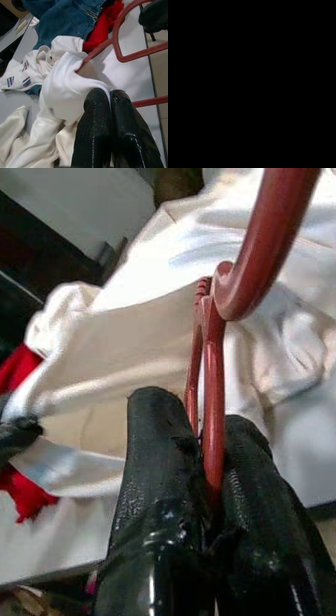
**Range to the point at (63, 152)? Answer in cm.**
I'd say 19.7 centimeters.

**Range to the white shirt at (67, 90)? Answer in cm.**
I'd say 12.2 centimeters.

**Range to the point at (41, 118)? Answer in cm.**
I'd say 23.1 centimeters.

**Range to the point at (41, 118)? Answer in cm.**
I'd say 23.1 centimeters.

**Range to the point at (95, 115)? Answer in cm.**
I'd say 6.4 centimeters.

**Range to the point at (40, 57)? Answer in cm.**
I'd say 39.9 centimeters.

